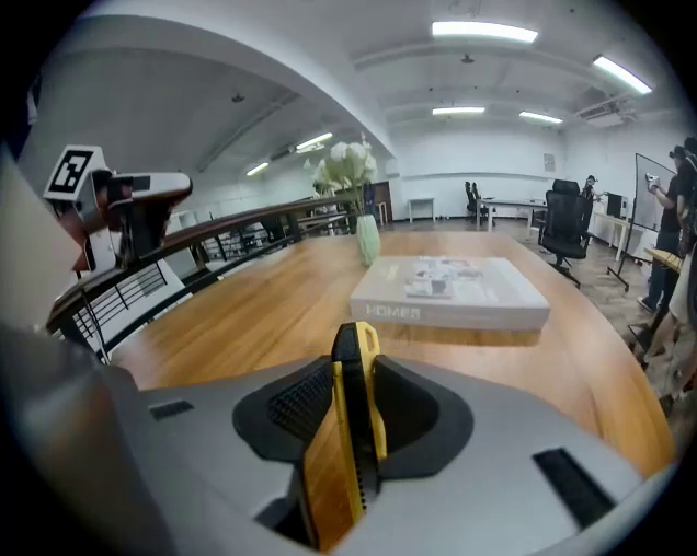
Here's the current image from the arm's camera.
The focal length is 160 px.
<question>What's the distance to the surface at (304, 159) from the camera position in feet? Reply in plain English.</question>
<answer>The distance between the lens and the surface at (304, 159) is 16.1 feet.</answer>
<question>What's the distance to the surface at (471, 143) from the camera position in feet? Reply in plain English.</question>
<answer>The distance between the lens and the surface at (471, 143) is 11.2 feet.</answer>
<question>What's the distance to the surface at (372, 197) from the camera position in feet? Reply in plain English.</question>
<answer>The distance between the lens and the surface at (372, 197) is 16.2 feet.</answer>
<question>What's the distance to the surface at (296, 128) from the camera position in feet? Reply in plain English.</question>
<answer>The distance between the lens and the surface at (296, 128) is 12.2 feet.</answer>
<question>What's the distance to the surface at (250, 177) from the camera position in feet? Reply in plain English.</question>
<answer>The distance between the lens and the surface at (250, 177) is 18.8 feet.</answer>
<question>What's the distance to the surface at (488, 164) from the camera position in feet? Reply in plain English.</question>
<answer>The distance between the lens and the surface at (488, 164) is 11.5 feet.</answer>
